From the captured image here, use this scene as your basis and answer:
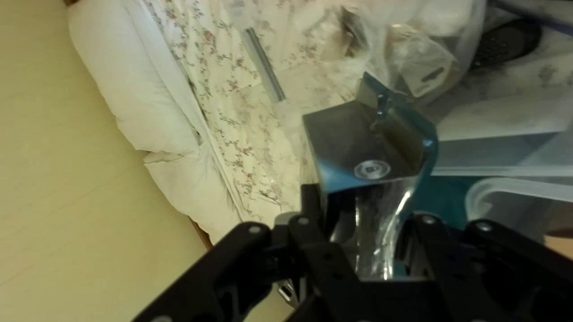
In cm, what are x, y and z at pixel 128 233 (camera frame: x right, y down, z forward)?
(-78.5, 34.6, 161.1)

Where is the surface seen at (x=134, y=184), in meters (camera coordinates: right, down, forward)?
(-0.758, 0.107, 1.619)

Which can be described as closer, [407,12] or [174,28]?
[407,12]

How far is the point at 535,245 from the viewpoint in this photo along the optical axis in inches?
4.25

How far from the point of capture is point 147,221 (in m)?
1.671

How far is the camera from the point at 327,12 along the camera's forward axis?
482 mm

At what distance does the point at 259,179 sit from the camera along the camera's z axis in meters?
1.216

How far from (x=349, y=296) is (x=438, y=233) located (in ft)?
0.173

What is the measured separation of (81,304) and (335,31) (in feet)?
5.302

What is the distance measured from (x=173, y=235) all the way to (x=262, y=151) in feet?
3.145

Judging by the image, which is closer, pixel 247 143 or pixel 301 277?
pixel 301 277

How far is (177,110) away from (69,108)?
511mm

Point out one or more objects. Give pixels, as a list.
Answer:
- package [344,138]

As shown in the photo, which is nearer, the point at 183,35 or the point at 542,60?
the point at 542,60

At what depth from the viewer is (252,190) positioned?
4.258 feet

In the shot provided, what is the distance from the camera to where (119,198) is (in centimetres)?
157.3

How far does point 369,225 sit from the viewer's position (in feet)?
0.456

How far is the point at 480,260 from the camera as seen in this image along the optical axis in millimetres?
113
